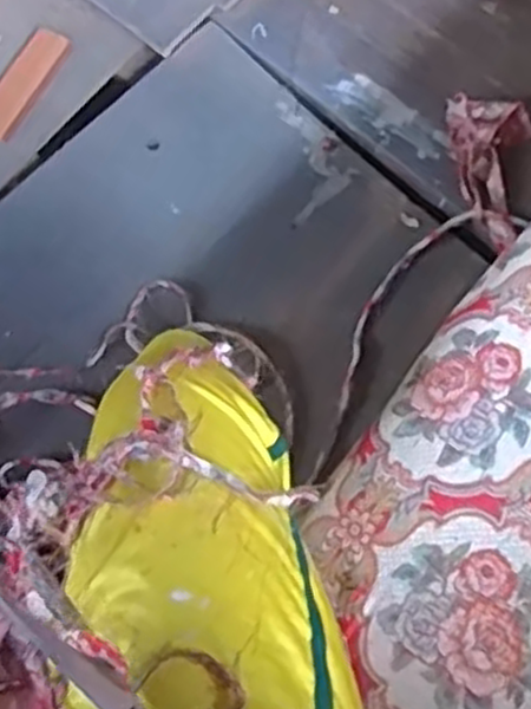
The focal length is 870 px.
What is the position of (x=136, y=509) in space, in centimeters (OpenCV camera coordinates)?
(-7.8, 9.3, 53.2)

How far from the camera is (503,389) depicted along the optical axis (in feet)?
1.963

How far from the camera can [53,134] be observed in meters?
1.178

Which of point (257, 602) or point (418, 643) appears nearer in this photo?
point (257, 602)

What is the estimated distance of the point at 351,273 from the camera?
3.641ft

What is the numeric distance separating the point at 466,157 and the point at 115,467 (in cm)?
74.5

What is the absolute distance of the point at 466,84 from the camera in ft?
3.761

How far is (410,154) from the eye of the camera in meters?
1.143

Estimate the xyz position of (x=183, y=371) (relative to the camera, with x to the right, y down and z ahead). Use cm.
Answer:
(-5.5, 1.1, 59.1)

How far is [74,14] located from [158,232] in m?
0.354

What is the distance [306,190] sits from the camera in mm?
1147

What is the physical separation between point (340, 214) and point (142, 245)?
0.856 ft

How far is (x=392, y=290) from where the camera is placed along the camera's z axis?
3.639 feet

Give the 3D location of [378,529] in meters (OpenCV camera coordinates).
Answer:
(0.075, 0.116, 0.588)

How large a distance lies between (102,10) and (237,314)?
0.484 meters

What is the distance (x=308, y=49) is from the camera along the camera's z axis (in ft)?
3.900

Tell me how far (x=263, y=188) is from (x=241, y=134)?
86mm

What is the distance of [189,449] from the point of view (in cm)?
54.4

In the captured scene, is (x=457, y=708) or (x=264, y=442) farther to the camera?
(x=264, y=442)

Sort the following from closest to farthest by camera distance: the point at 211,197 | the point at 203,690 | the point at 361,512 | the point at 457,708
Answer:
1. the point at 203,690
2. the point at 457,708
3. the point at 361,512
4. the point at 211,197

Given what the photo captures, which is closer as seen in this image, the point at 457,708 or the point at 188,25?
the point at 457,708

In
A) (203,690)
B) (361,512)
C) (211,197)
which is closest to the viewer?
(203,690)

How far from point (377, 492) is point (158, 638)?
7.17 inches
